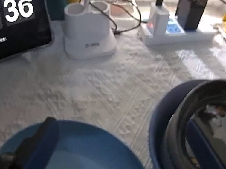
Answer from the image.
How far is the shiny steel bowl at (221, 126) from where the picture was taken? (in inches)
7 inches, roughly.
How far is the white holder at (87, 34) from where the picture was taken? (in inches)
14 inches, roughly.
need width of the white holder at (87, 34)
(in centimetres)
About 10 centimetres.
